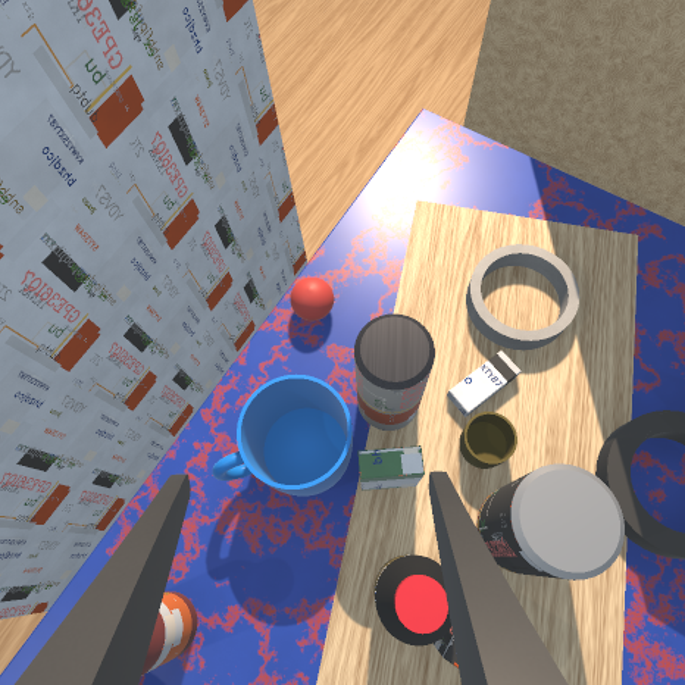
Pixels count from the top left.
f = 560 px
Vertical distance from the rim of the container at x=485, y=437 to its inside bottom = 1.0 in
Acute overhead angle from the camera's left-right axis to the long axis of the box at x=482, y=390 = 37 degrees
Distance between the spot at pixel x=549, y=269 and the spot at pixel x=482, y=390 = 5.3 in
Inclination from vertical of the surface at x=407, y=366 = 90 degrees
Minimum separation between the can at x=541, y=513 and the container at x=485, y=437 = 0.6 in
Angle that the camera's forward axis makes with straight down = 21 degrees
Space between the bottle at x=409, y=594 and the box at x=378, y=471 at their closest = 2.0 in
